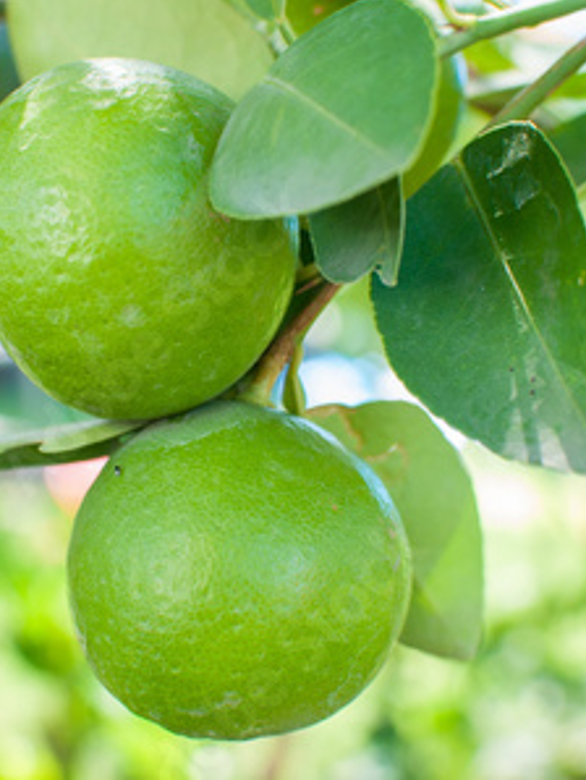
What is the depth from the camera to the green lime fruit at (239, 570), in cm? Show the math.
Opposite edges: (67, 568), (412, 568)
True size across the view ~ 4.5 cm
Apparent size = 412 - 67 = 345 px
Focal length ~ 1750 px
Depth = focal length * true size / apparent size = 1750 * 4.5 / 345 = 22.8 cm
